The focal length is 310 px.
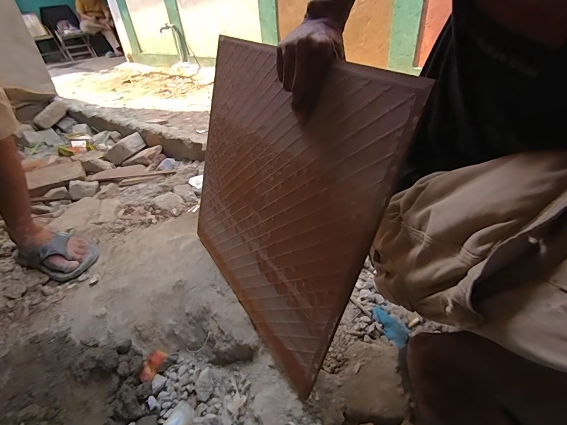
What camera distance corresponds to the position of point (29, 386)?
21.03 inches

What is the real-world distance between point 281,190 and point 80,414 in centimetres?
50.1

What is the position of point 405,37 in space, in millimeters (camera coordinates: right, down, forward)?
(881, -1265, 2227)

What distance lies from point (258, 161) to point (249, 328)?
1.072 ft

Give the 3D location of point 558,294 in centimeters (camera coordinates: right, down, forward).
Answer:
(15.4, 4.6, 17.3)

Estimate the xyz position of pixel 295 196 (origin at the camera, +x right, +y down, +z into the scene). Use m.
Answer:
(0.017, -0.024, 0.458)

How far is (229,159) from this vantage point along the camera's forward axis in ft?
2.057

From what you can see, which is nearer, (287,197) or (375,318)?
(287,197)

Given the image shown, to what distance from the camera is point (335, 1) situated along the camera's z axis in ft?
1.293

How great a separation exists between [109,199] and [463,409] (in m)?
1.109

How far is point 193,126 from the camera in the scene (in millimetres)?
2288

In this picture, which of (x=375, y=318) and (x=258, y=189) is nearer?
(x=258, y=189)

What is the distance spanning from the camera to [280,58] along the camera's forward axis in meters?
0.397

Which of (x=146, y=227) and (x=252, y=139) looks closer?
(x=252, y=139)

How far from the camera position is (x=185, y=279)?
2.211 ft

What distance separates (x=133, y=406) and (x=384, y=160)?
0.555m

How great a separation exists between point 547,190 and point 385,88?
0.178 metres

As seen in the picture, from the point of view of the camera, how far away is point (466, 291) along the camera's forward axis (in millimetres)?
219

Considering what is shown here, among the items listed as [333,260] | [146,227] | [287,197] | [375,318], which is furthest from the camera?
[146,227]

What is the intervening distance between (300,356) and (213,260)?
0.343 metres

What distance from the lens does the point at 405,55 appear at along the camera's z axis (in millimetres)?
2277

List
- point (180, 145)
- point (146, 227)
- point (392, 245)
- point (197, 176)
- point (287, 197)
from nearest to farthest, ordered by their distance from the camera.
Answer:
point (392, 245) < point (287, 197) < point (146, 227) < point (197, 176) < point (180, 145)

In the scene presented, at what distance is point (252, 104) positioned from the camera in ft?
1.771
